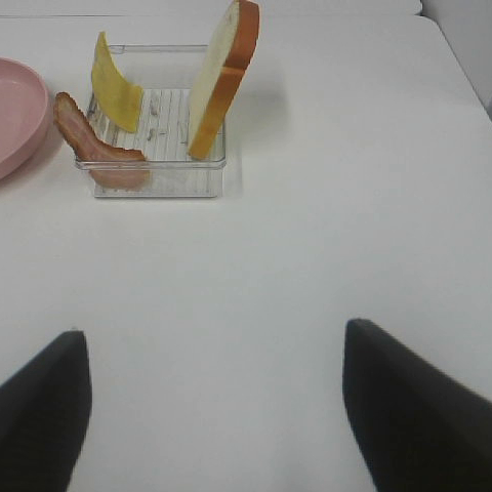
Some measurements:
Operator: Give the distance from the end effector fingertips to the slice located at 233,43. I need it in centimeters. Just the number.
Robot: 33.1
